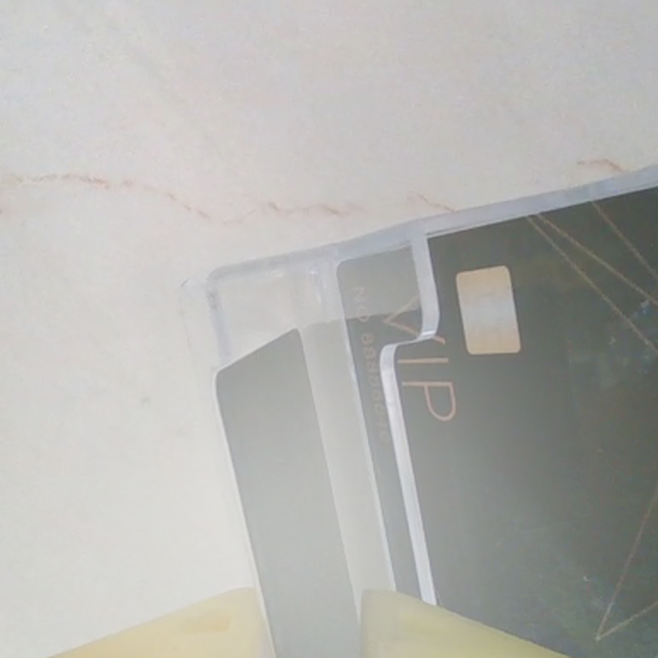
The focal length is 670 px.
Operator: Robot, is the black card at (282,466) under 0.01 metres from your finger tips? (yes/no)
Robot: No.
